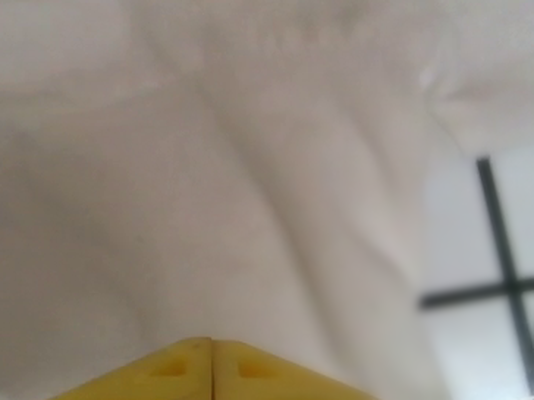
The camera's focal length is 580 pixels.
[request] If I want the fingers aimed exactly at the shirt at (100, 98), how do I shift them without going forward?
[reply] left 0.032m; up 0.010m
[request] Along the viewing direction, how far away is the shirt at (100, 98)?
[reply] 0.177m
